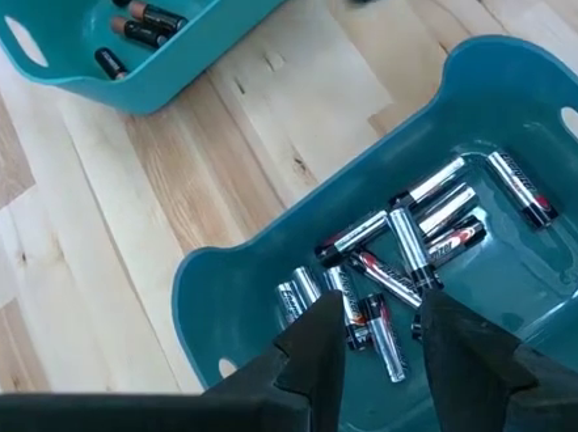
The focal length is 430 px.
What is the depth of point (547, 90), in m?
0.186
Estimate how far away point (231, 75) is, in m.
0.305
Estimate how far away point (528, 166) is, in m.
0.233
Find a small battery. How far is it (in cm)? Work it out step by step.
Position in the image: (534, 203)
Edge pixels: (491, 153), (550, 224)
Size in the image = sqrt((550 - 491)^2 + (224 - 153)^2) = 92 px
Physical size ≈ 4.9 cm
Depth = focal length * physical size / size in the image = 430 * 4.9 / 92 = 22.9 cm
